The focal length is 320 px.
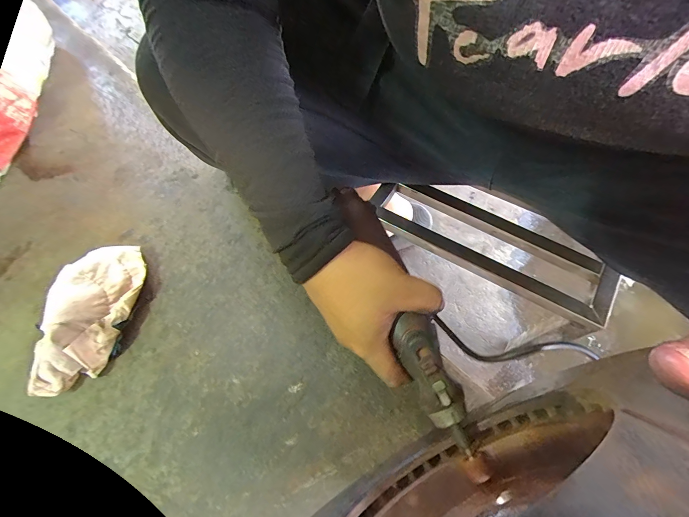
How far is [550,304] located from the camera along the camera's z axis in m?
0.372

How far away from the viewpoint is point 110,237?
1.385 ft

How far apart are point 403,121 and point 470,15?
0.573ft

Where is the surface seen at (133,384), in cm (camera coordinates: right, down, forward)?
(-21.4, 12.8, 32.6)

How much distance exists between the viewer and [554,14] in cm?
12.5

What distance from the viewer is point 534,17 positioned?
0.129 meters

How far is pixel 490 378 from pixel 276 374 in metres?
0.370

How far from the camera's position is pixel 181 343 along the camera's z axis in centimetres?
34.2

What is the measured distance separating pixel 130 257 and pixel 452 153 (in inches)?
14.90

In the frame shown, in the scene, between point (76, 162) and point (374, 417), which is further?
point (76, 162)

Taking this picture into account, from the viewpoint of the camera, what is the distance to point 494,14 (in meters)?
0.134

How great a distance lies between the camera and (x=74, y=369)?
1.069 ft

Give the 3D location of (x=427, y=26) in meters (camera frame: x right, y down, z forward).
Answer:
(0.041, -0.114, 0.157)

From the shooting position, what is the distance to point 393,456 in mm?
287

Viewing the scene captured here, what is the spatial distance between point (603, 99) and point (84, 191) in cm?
59.4

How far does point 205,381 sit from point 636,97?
379 mm

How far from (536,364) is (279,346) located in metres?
0.430

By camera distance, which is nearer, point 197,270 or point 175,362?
point 175,362

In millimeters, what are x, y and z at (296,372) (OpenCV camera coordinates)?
(-48, 115, 324)

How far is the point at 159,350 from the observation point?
343 mm

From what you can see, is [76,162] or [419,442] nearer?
[419,442]

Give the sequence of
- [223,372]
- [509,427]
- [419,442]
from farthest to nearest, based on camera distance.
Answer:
1. [223,372]
2. [419,442]
3. [509,427]

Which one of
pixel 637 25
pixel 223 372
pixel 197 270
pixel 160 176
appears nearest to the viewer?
pixel 637 25
